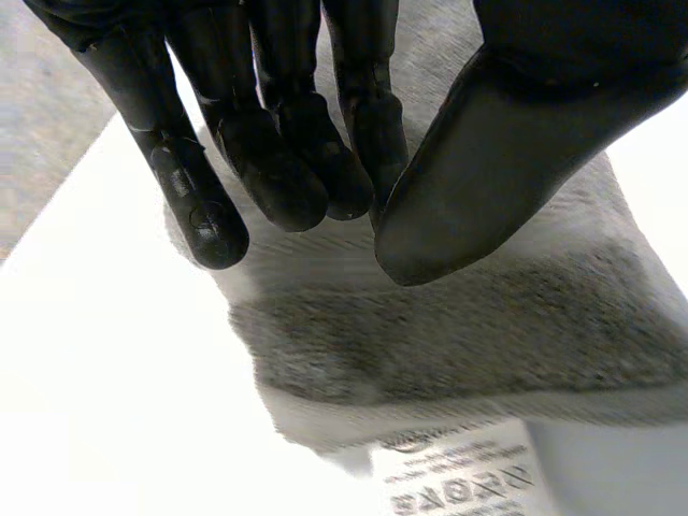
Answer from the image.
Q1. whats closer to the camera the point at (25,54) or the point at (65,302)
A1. point at (65,302)

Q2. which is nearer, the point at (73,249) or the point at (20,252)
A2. point at (73,249)

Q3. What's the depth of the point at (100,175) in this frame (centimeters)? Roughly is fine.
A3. 55

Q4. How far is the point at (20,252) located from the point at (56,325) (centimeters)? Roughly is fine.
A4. 30

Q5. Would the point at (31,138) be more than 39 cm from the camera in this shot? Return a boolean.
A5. True

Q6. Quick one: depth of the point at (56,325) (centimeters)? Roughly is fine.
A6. 41

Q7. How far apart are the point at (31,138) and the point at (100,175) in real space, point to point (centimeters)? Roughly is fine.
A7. 18

